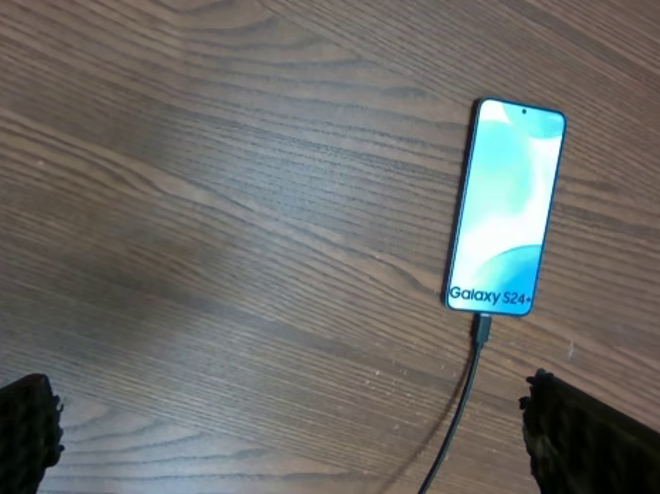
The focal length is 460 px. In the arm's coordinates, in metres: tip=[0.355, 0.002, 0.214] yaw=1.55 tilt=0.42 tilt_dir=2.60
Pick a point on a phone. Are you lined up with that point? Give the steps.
Phone: pixel (520, 129)
Going straight down, the gripper lands at: (206, 258)
Offset right in the image ~ 0.227 m
Offset up in the image ~ 0.093 m
Image right, in the arm's axes = (cos(yaw), sin(yaw)) = (cos(1.55), sin(1.55)) = (0.021, 1.000)
Image up, in the arm's axes = (-sin(yaw), cos(yaw)) = (-1.000, 0.021)
Move = offset right * image right + offset up * image up = 0.227 * (0.021, 1.000) + 0.093 * (-1.000, 0.021) = (-0.088, 0.229) m
Target = tip + move = (0.355, 0.002) + (-0.088, 0.229) = (0.267, 0.231) m
Length of the move = sqrt((-0.088)**2 + 0.229**2) = 0.245 m
Lined up (within 0.02 m)? 0.245 >= 0.02, so no
